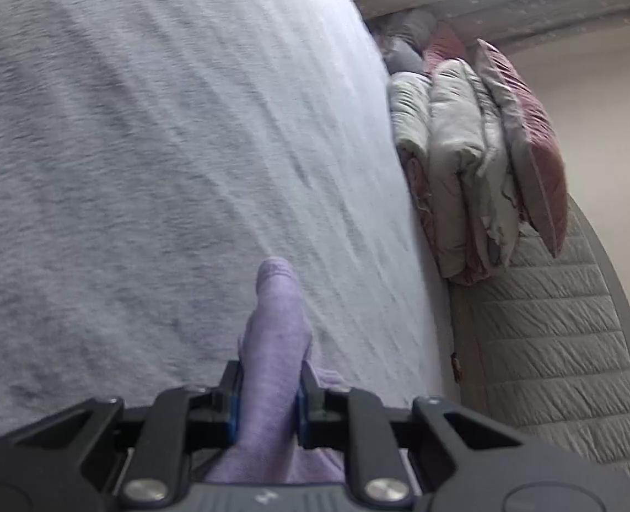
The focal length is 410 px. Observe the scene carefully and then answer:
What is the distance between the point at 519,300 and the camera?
124.3cm

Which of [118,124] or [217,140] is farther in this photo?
[217,140]

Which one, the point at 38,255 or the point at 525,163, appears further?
the point at 525,163

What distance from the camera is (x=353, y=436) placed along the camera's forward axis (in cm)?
7.9

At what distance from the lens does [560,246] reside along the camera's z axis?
106.7cm

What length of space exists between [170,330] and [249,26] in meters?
0.269

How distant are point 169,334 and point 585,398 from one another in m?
1.254

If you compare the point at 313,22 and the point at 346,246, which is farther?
the point at 313,22

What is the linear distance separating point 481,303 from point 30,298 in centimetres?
133.9

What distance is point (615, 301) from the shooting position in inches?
45.16

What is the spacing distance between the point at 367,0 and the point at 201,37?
233.0cm

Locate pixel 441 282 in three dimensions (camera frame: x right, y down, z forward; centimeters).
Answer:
(38.6, 7.7, 121.1)

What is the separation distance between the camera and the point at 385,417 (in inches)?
3.57

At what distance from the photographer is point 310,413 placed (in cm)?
10.2

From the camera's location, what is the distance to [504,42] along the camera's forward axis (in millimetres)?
2186

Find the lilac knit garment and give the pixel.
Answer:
(276, 325)

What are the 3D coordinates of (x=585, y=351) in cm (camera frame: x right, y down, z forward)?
(86.0, 28.3, 106.9)

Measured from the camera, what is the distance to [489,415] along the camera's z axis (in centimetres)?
102.7
